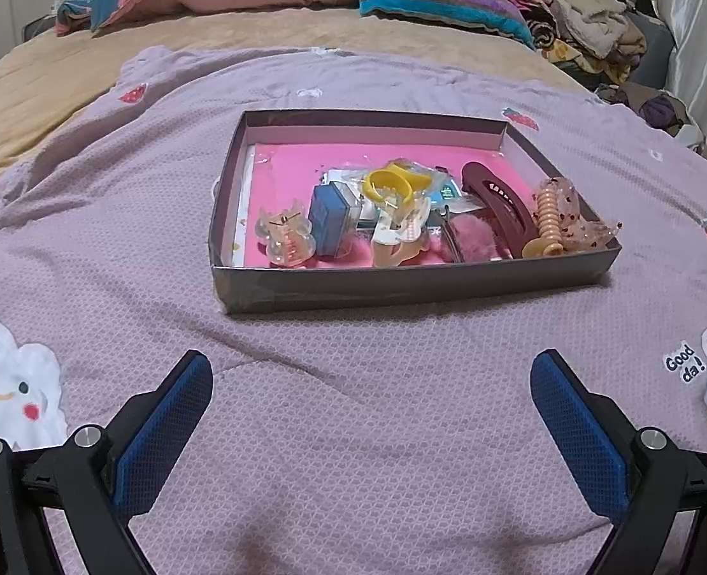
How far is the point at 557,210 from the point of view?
28.9 cm

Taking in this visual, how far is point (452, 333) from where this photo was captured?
0.24 meters

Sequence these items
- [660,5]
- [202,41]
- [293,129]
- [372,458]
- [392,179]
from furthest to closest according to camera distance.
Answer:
[660,5], [202,41], [293,129], [392,179], [372,458]

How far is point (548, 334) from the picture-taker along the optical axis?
0.25 m

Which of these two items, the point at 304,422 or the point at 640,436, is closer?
the point at 640,436

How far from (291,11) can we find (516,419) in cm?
127.6

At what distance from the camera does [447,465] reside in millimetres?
185

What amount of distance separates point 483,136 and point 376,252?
0.823 ft

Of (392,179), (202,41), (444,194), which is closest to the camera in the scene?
(392,179)

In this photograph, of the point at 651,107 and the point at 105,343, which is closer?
the point at 105,343

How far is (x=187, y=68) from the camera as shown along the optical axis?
48.1 cm

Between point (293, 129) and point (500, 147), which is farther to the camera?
point (500, 147)

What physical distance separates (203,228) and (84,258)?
0.10m

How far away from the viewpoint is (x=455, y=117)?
0.40m

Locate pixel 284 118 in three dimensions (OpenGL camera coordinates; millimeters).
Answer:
(-72, 170, -368)

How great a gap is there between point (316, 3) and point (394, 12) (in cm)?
31.1

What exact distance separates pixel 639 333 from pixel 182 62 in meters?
0.71

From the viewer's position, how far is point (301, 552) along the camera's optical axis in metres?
0.15

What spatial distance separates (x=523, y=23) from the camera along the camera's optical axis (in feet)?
3.42

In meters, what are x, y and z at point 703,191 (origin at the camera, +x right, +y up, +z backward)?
(0.566, 0.137, -0.430)

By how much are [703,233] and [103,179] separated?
72.1 centimetres

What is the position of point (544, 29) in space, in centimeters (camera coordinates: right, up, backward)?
(83.7, 111.5, -129.3)

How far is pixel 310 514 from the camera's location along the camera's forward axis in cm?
16.2
